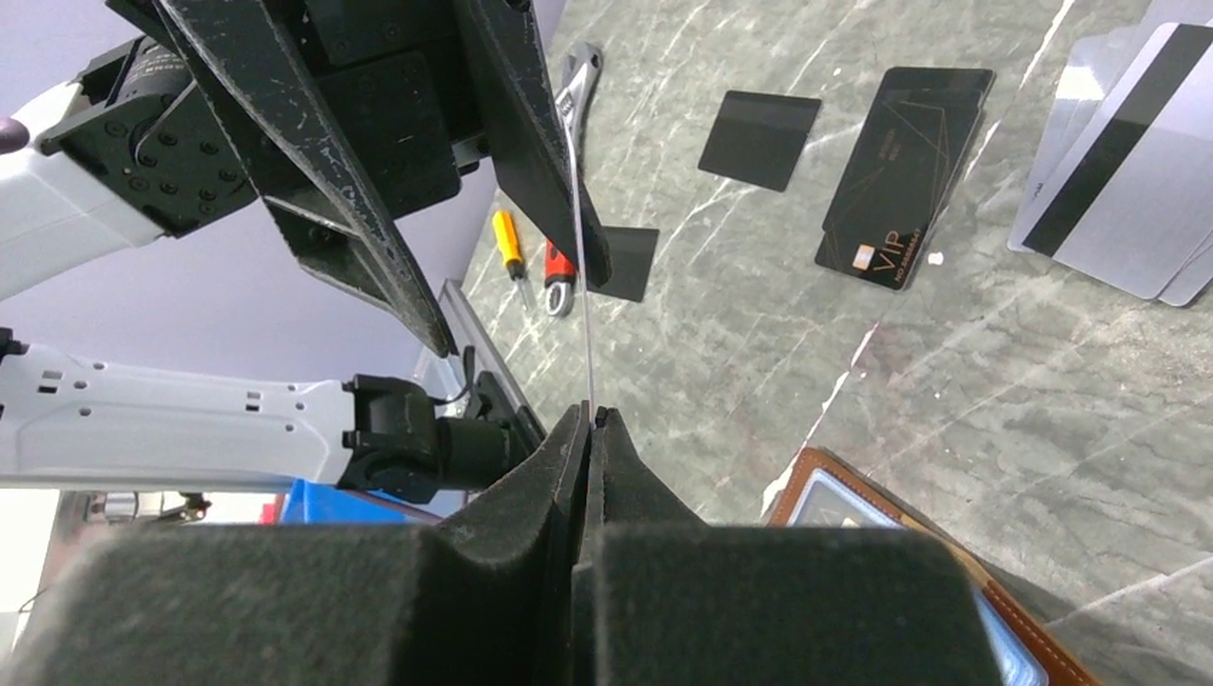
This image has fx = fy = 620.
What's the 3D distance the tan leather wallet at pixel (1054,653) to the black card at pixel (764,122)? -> 296 mm
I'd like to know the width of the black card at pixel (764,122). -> 53 mm
